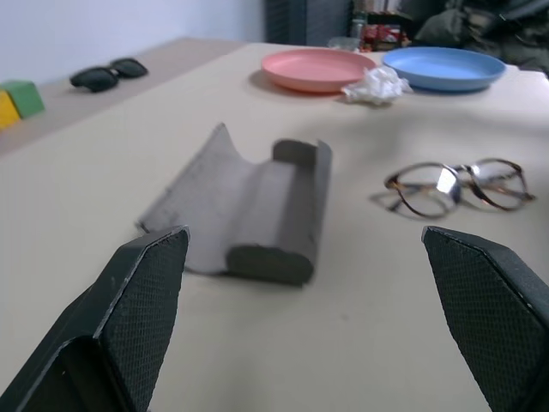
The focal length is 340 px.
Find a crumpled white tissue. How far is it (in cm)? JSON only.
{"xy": [374, 85], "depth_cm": 46.5}
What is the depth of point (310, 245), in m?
0.213
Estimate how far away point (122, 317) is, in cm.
6.3
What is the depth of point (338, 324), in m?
0.190
